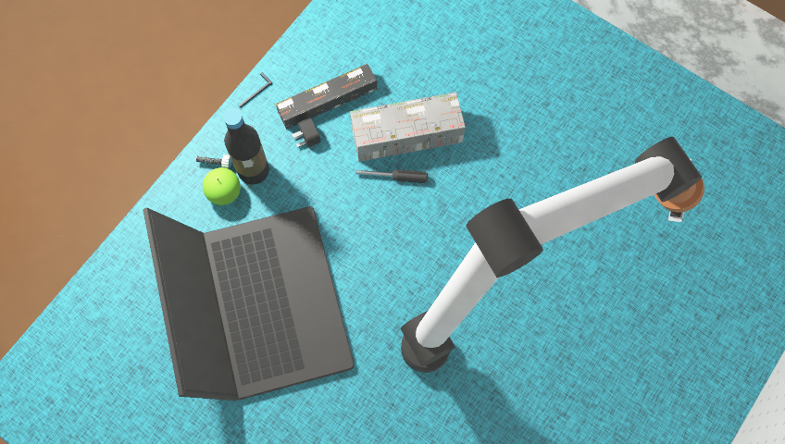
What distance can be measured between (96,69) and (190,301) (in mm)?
1306

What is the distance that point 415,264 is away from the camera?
1.55 m

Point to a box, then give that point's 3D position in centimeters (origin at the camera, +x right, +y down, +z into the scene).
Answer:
(327,95), at (-12.3, -23.9, 161.3)

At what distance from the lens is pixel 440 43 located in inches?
66.61

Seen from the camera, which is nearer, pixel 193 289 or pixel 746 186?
pixel 193 289

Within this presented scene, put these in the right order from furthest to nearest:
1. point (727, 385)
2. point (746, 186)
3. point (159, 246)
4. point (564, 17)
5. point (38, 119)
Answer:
1. point (38, 119)
2. point (564, 17)
3. point (746, 186)
4. point (727, 385)
5. point (159, 246)

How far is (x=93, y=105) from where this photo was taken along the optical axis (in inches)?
95.48

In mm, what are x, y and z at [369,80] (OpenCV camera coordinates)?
(-43, -270, 1624)

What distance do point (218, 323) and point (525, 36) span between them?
2.677ft

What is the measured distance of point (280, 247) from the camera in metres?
1.54

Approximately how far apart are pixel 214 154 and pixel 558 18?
28.83 inches

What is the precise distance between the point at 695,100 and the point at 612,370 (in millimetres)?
561

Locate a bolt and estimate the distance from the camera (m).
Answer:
[217, 161], 1.589 m

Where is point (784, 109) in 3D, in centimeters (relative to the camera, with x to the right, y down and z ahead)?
(73.4, -21.1, 159.9)

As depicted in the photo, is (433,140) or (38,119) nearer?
(433,140)

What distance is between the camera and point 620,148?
63.92 inches

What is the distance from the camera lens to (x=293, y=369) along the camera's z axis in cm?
147.4

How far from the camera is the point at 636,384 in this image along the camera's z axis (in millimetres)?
1483

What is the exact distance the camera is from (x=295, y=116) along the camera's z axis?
1599 mm
